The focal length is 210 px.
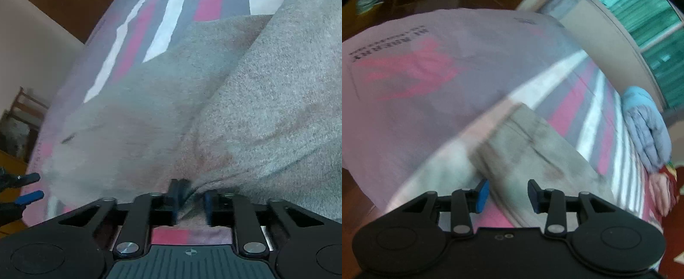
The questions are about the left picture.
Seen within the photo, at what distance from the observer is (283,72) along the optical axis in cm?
11.7

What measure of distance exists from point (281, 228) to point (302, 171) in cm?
4.9

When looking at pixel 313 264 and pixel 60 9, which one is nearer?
pixel 313 264

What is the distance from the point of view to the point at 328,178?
9.4cm

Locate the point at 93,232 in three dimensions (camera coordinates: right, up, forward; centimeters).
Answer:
(-2.7, -3.1, 6.6)

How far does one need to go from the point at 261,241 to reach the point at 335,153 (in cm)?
7.2

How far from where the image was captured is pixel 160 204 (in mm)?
95

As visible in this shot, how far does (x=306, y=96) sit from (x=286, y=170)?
0.046m

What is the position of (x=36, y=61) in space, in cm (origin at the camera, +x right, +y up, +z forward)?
(-167.1, 93.0, 216.4)

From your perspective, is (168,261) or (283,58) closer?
(168,261)

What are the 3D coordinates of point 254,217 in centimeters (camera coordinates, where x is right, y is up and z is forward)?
(3.1, -3.0, 7.3)

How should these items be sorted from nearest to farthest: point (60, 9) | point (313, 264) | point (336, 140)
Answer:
point (313, 264) → point (336, 140) → point (60, 9)

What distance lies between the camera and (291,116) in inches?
4.40

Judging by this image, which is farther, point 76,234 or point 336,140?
point 336,140

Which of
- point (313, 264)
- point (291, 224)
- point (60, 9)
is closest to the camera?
point (313, 264)

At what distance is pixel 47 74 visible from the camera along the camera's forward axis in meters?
2.276

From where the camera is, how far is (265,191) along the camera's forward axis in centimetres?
11.2

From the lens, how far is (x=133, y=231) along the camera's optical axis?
0.068 m

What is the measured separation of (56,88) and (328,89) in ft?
9.152

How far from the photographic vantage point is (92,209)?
0.086 meters

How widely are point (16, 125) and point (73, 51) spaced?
50.97 inches

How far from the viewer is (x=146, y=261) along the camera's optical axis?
0.054 meters

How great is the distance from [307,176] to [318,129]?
0.087 feet
